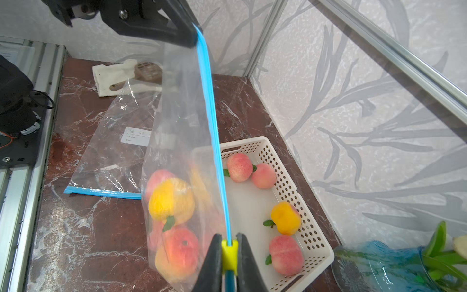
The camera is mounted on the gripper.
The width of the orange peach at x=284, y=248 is seven centimetres.
